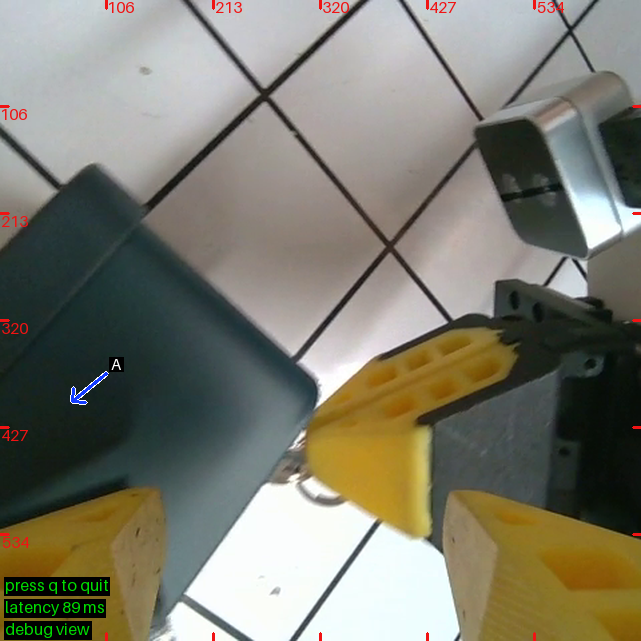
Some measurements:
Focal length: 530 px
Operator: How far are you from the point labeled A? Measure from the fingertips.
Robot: 5.0 cm.
